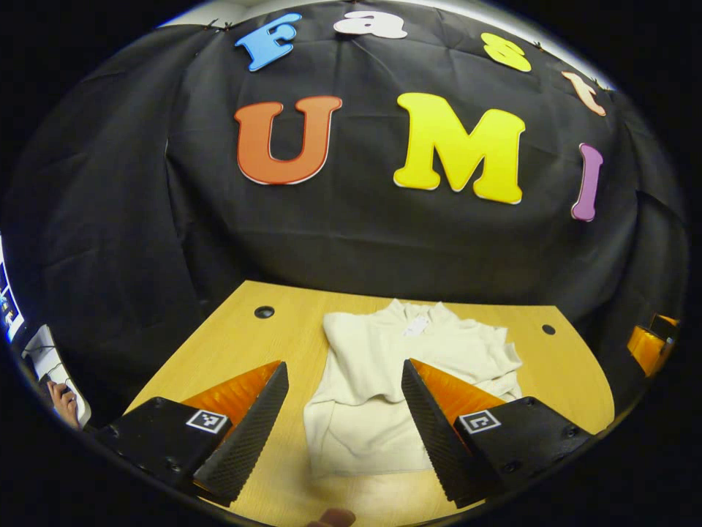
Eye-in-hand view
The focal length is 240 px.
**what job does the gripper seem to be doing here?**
folding a garment

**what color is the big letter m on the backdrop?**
the letter m is yellow.

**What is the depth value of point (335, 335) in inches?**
The depth is 16.8 inches.

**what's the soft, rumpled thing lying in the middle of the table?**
it's a piece of clothing that looks like a knit top.

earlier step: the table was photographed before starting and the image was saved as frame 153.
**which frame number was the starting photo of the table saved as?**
it was saved as frame 153.

